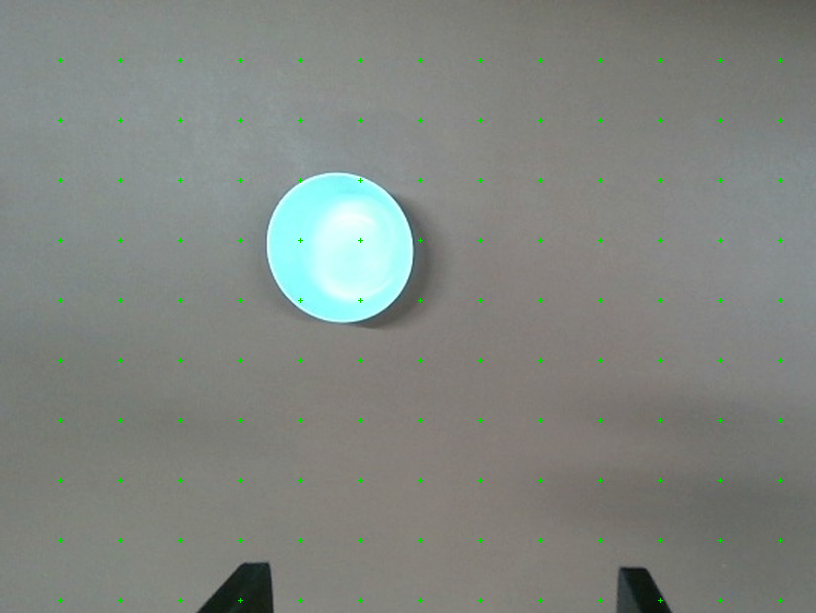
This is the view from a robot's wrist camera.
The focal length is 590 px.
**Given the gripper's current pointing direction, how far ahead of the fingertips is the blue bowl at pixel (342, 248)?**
37 centimeters

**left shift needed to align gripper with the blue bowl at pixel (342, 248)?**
yep

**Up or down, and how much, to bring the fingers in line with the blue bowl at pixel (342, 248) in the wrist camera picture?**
up: 12 centimeters

